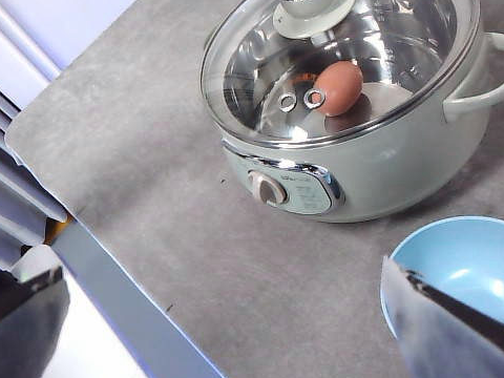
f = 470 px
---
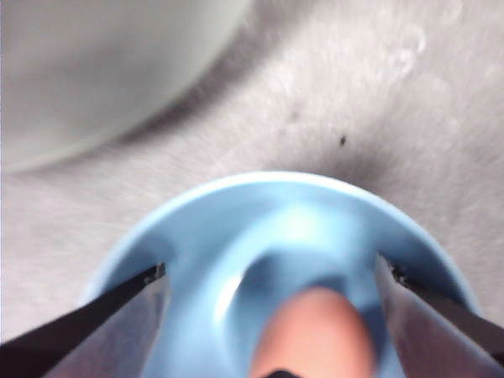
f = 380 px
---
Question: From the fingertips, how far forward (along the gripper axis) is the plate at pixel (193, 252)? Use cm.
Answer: approx. 0.7 cm

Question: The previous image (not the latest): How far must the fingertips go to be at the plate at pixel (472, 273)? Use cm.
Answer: approx. 30.7 cm

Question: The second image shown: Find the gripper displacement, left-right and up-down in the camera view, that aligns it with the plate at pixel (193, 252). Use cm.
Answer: left by 3.0 cm, then up by 0.5 cm

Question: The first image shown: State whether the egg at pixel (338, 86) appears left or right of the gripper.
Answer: right

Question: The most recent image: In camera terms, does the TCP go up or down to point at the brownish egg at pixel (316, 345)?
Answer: down

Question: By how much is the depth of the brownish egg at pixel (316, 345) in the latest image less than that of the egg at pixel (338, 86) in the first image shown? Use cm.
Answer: 32.2 cm

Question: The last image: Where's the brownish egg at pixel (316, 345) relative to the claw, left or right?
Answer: right

